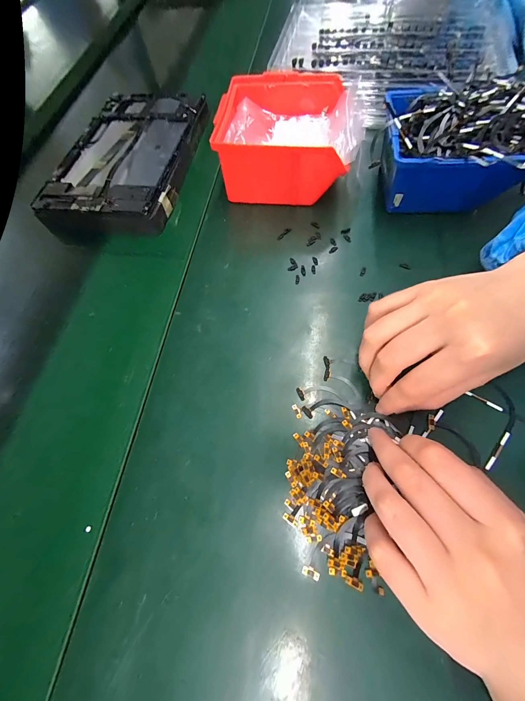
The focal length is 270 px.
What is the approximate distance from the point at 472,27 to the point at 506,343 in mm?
453

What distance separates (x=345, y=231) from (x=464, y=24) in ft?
1.086

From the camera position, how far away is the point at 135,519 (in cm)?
19.0

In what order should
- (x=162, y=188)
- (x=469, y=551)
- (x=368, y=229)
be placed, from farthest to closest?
(x=162, y=188)
(x=368, y=229)
(x=469, y=551)

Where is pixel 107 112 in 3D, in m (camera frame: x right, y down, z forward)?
(-0.221, -0.340, 0.391)

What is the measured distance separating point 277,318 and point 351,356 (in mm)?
74

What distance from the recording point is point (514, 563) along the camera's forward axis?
12.1 cm

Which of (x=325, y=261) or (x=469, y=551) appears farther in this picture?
(x=325, y=261)

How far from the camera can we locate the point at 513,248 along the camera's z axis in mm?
195

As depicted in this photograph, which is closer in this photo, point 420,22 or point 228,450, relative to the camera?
point 228,450

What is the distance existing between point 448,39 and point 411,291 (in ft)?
1.268

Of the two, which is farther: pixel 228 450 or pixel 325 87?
pixel 325 87

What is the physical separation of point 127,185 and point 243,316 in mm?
222

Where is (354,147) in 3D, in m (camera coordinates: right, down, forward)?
(0.087, -0.190, 0.257)

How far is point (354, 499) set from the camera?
0.183 m

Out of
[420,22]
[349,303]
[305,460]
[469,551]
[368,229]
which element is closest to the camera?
[469,551]

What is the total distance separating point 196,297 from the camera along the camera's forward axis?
270 mm

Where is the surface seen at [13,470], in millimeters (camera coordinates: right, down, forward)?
(-520, 250, 572)

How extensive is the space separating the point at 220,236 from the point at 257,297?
0.094 m

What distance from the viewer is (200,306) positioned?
265mm

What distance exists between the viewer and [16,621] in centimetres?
50.2

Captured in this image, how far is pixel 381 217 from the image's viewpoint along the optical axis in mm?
292

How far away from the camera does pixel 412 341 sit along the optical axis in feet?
0.546
